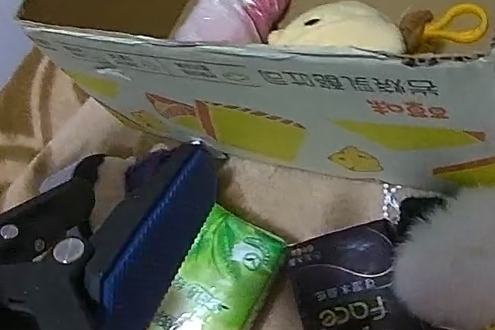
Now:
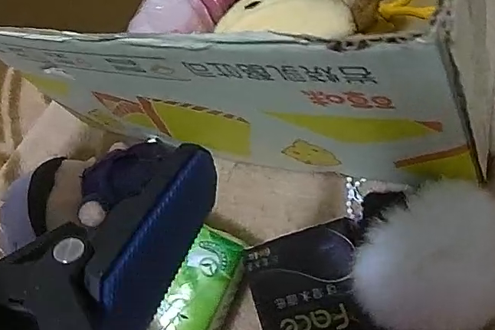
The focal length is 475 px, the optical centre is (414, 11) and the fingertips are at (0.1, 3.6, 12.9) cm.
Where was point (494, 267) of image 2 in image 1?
out of view
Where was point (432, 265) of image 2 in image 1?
[466, 261]
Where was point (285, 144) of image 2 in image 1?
[334, 150]
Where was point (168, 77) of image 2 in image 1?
[239, 83]
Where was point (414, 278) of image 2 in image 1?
[450, 273]
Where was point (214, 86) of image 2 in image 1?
[284, 93]
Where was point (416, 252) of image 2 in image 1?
[452, 249]
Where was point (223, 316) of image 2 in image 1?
[260, 309]
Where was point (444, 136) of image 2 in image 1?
[484, 145]
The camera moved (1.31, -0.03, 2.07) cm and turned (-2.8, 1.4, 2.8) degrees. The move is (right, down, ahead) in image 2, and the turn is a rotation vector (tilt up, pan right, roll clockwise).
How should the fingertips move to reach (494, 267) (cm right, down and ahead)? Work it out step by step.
Match in image 1: out of view, so can't triangulate
Depth ≈ 13.4 cm
Right of the camera ≈ 2.6 cm
Down from the camera ≈ 8.1 cm
Offset = (right, down, depth) - fingertips = (2.6, 8.1, 13.4) - (0.1, 3.6, 12.9) = (2.5, 4.5, 0.5) cm
If I closed now, would that point be between the fingertips? no
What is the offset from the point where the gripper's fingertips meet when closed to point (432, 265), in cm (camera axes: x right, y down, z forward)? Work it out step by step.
Match in image 1: (466, 261)
Lens distortion: significant, but it mostly cancels in the depth
With the camera's turn undone = (466, 261) rotated by (2.8, -1.4, -2.8) degrees = (464, 229)
Parallax in y = 229 - 265 = -36 px
Pixels from centre = 229 - 11 = 218 px
Depth = (focal length * move down - pixels from centre * move ahead) / parallax = (475 * (-0.03) - 218 * 2.07) / (-36) = (-14.25 - 451.26) / (-36) = -465.51 / (-36) = 12.9 cm
Right of the camera ≈ 0.5 cm
Down from the camera ≈ 7.7 cm
Offset = (right, down, depth) - fingertips = (0.5, 7.7, 12.9) - (0.1, 3.6, 12.9) = (0.4, 4.1, 0.0) cm
If I closed now, would that point be between the fingertips? no
